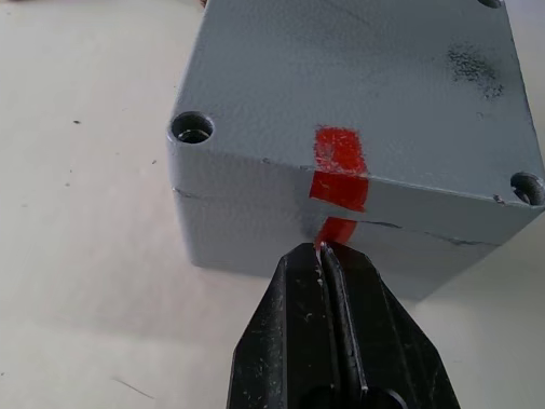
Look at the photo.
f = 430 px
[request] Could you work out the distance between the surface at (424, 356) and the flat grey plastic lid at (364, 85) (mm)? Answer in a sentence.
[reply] A string stretched from the surface at (424, 356) to the flat grey plastic lid at (364, 85) would measure 55 mm.
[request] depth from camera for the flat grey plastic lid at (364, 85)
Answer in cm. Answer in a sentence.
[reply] From where the picture was taken, the flat grey plastic lid at (364, 85) is about 9.0 cm away.
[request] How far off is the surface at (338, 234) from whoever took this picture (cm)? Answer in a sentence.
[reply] From where the picture was taken, the surface at (338, 234) is about 9.3 cm away.
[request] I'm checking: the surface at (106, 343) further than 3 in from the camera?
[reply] yes
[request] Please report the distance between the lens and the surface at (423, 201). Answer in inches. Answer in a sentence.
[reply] The distance from the camera to the surface at (423, 201) is 3.3 in.
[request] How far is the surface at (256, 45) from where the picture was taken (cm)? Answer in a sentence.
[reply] From the lens, the surface at (256, 45) is about 9.3 cm away.
